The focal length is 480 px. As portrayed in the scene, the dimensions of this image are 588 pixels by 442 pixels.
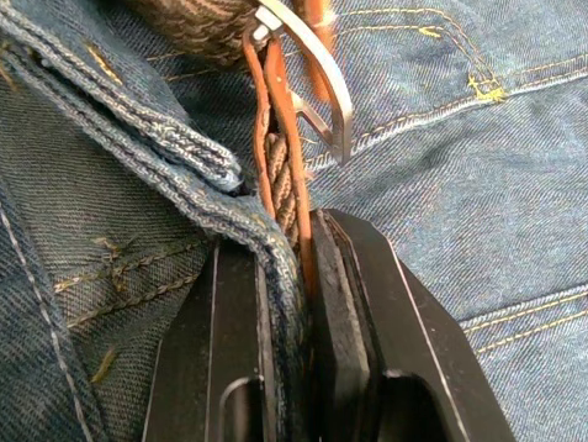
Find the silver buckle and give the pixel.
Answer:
(302, 52)

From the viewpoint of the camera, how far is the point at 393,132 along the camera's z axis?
0.145 meters

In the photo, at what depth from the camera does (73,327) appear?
0.086m

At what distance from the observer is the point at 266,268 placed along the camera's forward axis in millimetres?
73

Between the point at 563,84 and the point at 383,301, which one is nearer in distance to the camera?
the point at 383,301

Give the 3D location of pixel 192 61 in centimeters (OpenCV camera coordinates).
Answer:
(-2.5, -3.9, 11.5)

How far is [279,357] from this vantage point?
0.072 m

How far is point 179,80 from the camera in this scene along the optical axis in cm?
11.3

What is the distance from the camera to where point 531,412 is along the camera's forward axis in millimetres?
144

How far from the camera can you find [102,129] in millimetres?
77

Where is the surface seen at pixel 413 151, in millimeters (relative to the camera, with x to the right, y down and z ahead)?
(36, -21, 147)

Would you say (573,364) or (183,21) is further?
(573,364)

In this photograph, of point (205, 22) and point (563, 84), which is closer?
point (205, 22)

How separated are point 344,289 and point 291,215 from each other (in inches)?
0.78

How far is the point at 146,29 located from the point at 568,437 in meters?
0.160

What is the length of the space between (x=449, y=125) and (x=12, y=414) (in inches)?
5.50

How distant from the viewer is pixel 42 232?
88mm

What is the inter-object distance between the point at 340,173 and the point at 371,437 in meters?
0.079
